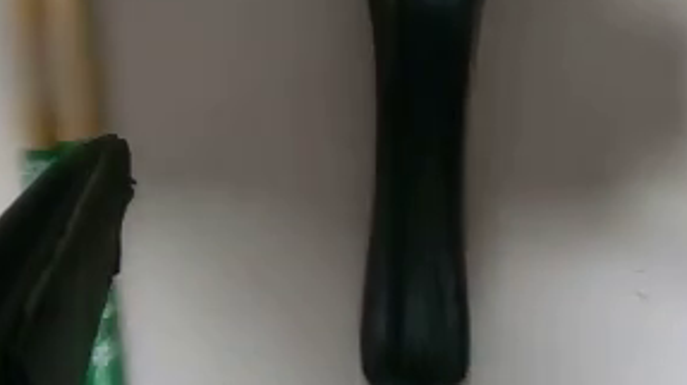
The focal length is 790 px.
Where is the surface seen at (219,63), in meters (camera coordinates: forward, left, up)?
(0.154, 0.024, 0.025)

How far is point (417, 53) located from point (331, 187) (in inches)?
1.40

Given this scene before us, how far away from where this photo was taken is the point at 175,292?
0.16 metres

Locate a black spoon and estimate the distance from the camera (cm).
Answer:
(424,113), 14.1 cm

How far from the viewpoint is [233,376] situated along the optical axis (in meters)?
0.17

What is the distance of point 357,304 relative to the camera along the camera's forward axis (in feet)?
0.54

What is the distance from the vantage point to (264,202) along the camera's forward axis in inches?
6.25

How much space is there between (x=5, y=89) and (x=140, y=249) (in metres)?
0.04

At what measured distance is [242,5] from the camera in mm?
151

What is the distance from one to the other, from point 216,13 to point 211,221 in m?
0.04

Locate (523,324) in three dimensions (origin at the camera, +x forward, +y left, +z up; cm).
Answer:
(16.2, -3.7, -2.7)

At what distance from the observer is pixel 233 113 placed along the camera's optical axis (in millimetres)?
156

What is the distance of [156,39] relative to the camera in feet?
0.50

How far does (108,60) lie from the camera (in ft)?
0.51
